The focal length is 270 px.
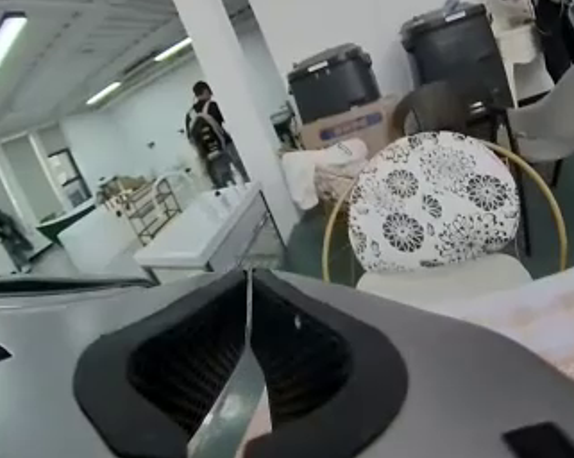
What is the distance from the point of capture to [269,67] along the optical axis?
151.08 inches

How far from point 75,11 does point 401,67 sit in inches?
126.89

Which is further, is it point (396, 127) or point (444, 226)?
point (396, 127)

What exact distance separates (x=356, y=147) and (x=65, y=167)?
544.8cm

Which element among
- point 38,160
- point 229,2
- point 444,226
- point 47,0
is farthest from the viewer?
point 38,160

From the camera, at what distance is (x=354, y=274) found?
1288mm

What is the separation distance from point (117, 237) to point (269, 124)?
271.2 centimetres

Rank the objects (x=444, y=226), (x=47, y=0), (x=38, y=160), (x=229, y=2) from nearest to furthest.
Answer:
(x=444, y=226) < (x=47, y=0) < (x=229, y=2) < (x=38, y=160)

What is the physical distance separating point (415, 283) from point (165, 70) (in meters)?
5.015

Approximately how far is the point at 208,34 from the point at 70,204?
185.65 inches

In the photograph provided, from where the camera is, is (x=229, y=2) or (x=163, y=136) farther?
(x=163, y=136)

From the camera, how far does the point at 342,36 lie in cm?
186.8

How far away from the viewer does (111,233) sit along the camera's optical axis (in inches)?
124.83

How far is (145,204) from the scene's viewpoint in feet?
10.833

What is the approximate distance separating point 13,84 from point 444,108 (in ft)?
15.466

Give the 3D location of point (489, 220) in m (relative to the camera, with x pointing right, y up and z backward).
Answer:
(0.453, -0.008, -0.568)

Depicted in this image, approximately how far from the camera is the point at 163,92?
4146 mm

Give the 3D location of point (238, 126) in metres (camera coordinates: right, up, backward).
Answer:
(-0.300, 0.643, -1.612)

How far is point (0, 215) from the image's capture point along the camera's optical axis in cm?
305.6

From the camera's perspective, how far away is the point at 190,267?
112.6 cm

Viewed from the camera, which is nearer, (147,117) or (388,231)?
(388,231)

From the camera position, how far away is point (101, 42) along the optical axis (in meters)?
2.491

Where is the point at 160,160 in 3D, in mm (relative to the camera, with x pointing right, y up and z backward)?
(-2486, 1256, -4828)
